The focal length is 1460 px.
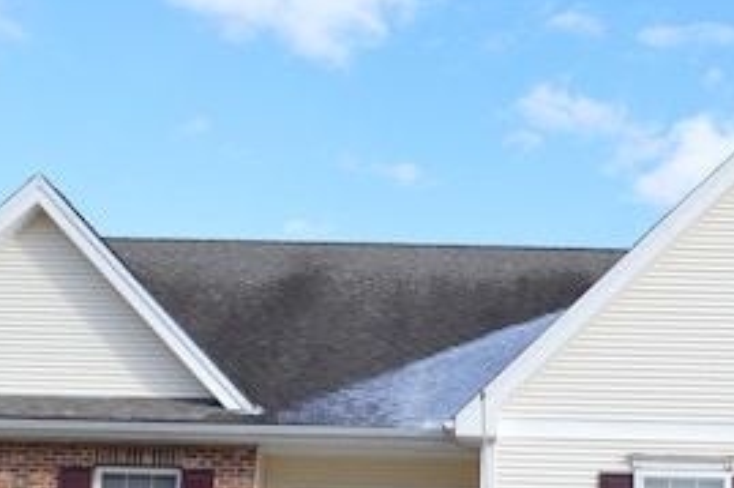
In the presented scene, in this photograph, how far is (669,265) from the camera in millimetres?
14145

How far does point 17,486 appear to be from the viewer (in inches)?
584

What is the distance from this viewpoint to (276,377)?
15636mm

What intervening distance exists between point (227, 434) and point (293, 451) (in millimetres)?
954

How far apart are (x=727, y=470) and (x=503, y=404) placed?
87.8 inches

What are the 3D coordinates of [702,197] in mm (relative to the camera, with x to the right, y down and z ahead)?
(3278, -460, 14159)

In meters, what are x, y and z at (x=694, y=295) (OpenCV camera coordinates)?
(3.19, 0.50, 14.05)

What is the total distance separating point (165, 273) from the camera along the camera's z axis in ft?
60.8

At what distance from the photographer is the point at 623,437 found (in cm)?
1372

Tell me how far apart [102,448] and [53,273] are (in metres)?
2.00

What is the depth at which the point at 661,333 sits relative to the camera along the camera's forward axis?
1400 centimetres

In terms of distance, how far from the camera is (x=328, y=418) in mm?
14664

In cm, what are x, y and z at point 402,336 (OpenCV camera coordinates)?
(41, 107, 1688)

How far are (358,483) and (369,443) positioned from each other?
0.81 metres

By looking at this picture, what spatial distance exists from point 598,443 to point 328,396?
9.84ft

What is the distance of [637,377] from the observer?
13901 mm

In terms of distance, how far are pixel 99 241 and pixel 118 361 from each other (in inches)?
49.4

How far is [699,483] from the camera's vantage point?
13.6 meters
